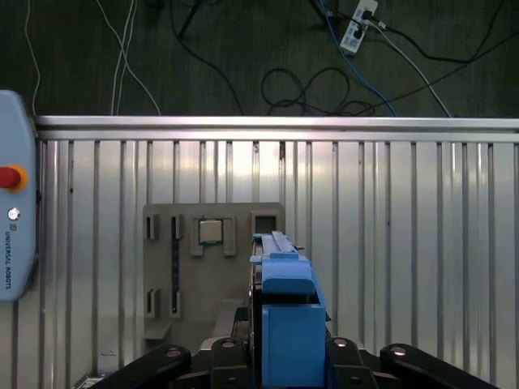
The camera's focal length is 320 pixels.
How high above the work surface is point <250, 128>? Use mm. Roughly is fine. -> 0 mm
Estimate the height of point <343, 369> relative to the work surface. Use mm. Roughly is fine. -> 390 mm
